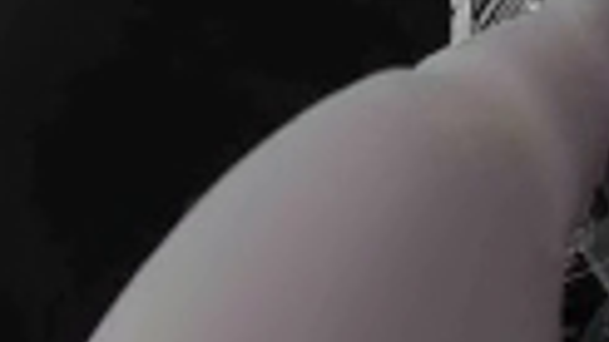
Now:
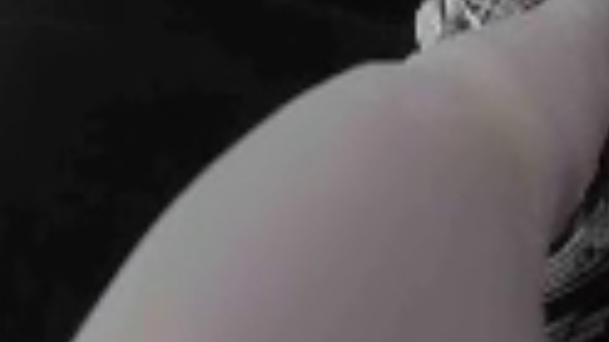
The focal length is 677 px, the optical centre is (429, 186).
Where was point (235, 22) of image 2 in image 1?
out of view
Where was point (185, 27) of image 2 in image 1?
out of view
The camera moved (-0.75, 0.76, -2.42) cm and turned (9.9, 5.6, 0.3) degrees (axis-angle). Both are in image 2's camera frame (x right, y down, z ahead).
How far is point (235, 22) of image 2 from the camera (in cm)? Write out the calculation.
Match in image 1: out of view, so can't triangulate
Depth by eye: about 112.9 cm
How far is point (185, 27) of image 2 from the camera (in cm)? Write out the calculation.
Match in image 1: out of view, so can't triangulate
Depth by eye: about 113.1 cm
